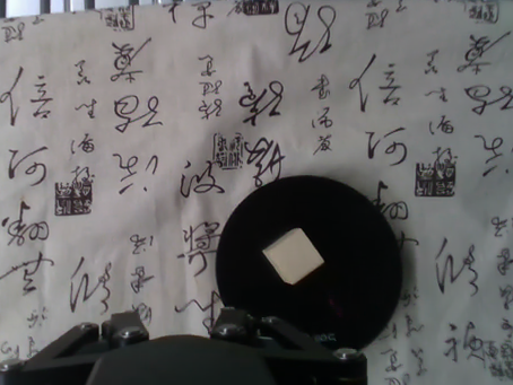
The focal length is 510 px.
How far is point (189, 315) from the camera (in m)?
0.420
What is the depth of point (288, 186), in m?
0.417
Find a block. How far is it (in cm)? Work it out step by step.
Pixel: (292, 255)
Edge pixels: (280, 238), (306, 275)
Size in pixels = sqrt((306 - 280)^2 + (275 - 238)^2) = 45 px
True size ≈ 3.3 cm
Depth = focal length * true size / size in pixels = 510 * 3.3 / 45 = 37.4 cm
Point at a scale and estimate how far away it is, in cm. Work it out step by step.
Pixel: (355, 295)
Edge pixels: (226, 223), (401, 286)
Size in pixels = sqrt((401 - 226)^2 + (286 - 223)^2) = 186 px
True size ≈ 14.8 cm
Depth = focal length * true size / size in pixels = 510 * 14.8 / 186 = 40.6 cm
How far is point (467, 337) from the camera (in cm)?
41.9
